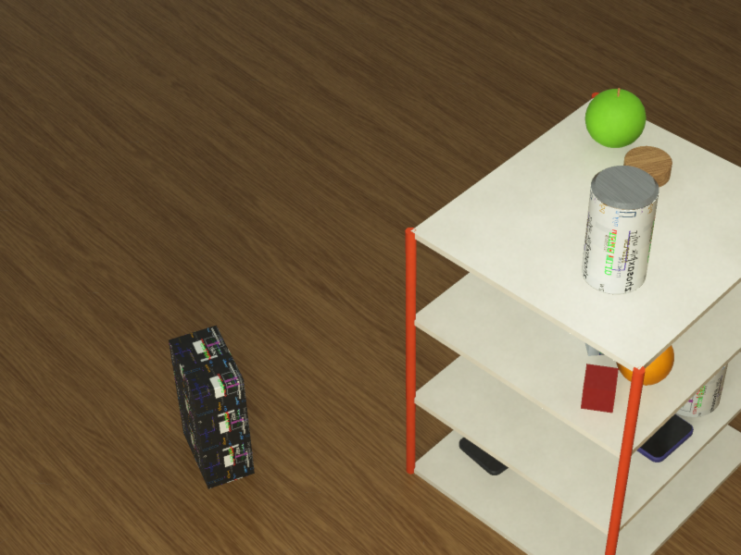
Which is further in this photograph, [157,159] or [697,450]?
[157,159]

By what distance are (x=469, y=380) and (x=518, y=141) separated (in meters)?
0.660

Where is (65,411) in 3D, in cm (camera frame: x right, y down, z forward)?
(-40.1, 17.6, 193.2)

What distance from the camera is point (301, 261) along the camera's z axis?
6.999 ft

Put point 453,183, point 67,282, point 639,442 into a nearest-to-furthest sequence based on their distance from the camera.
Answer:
1. point 639,442
2. point 67,282
3. point 453,183

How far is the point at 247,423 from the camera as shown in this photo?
1.782 m

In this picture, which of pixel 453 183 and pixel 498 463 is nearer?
pixel 498 463

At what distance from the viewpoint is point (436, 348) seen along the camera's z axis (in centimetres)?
200.2

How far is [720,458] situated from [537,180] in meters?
0.472

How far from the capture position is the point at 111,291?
209.4 cm

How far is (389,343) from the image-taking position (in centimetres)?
201.0

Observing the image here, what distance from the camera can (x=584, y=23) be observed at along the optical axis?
2561 mm

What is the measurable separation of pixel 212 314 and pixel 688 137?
2.687 ft

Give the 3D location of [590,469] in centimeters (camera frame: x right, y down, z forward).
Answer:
(24.9, 21.8, 166.7)

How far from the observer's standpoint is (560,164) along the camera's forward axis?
164.8cm

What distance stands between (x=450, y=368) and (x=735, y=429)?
0.395 metres

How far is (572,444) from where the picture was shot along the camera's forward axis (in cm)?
169.4
